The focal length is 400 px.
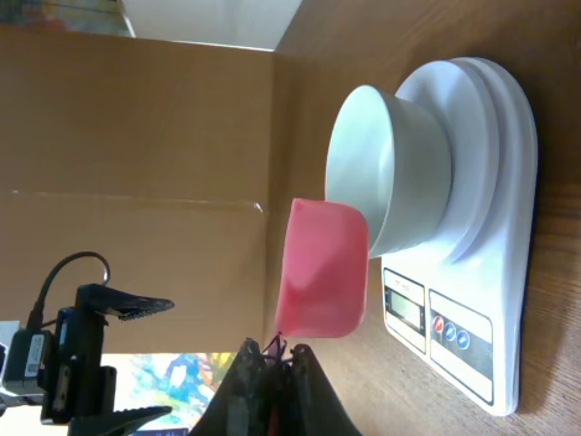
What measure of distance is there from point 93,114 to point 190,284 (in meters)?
0.498

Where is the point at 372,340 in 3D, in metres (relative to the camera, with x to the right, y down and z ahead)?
(0.089, 0.133, 0.440)

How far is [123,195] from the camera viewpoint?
1021 millimetres

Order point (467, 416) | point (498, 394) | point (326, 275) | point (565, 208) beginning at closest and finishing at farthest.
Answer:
point (326, 275)
point (565, 208)
point (498, 394)
point (467, 416)

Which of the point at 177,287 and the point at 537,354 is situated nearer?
the point at 537,354

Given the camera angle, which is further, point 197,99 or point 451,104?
point 197,99

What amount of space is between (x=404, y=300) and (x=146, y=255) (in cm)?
84.8

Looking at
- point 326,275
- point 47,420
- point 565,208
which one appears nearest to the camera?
point 326,275

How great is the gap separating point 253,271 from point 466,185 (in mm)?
908

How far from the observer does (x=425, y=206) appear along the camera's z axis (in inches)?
9.43

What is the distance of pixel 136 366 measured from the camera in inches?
105.71

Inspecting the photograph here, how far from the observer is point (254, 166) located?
3.568ft

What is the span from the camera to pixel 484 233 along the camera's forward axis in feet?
0.776

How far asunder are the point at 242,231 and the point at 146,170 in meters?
0.294

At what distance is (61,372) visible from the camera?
13.94 inches

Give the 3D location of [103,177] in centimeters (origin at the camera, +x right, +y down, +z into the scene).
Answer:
(-47.4, -10.2, 100.8)

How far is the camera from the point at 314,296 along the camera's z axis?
4.06 inches

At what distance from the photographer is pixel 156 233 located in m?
1.044

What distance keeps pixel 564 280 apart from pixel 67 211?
3.454 feet

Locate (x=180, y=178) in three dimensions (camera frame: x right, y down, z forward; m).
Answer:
(-0.289, -0.102, 1.049)

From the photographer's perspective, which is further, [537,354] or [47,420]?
[47,420]

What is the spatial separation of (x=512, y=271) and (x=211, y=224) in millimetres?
912

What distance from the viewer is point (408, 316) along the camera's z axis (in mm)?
334
